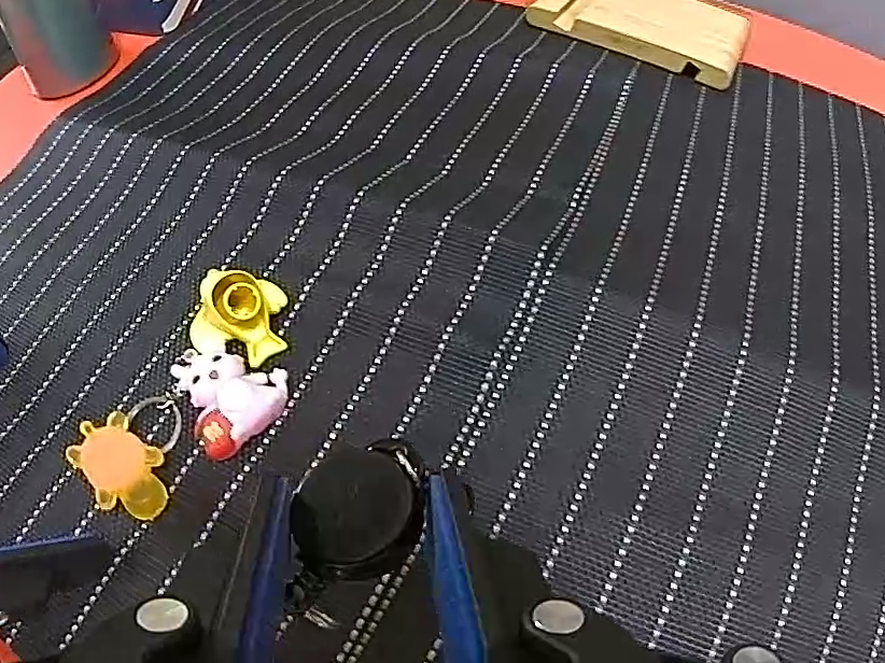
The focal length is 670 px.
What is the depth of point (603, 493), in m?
0.198
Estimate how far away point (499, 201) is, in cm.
27.4
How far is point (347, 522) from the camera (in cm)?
12.1
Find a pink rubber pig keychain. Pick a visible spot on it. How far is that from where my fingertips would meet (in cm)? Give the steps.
Where the fingertips would meet: pixel (357, 513), depth ≈ 12.9 cm
Pink rubber pig keychain: pixel (236, 401), depth ≈ 22.0 cm
Ahead = object depth − fingertip depth = 22.0 − 12.9 = 9.1 cm
Right of the fingertips ≈ -4.0 cm
Down from the fingertips ≈ -1.2 cm
Total distance = √(ahead² + right² + down²) = √(9.1² + (-4.0)² + (-1.2)²) = 10.0 cm
